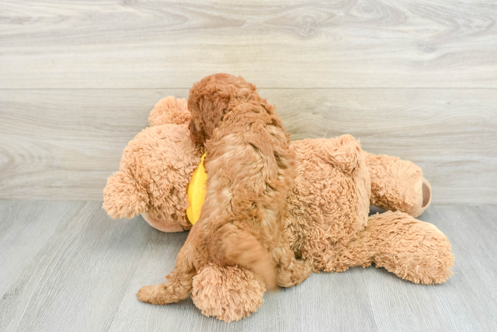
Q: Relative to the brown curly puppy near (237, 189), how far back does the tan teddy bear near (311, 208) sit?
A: My estimate is 11.9cm.
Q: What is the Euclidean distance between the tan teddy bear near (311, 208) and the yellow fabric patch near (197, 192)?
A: approx 16.9cm
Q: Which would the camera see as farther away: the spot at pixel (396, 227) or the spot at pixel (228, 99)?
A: It's the spot at pixel (396, 227).
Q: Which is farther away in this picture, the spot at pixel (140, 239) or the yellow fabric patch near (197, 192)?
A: The spot at pixel (140, 239) is more distant.
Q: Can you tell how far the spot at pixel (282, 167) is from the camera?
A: I'd estimate 59.7cm.
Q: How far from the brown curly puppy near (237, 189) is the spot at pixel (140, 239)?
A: I get 30.5cm.
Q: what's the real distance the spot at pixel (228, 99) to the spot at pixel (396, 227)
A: They're about 32.2cm apart.
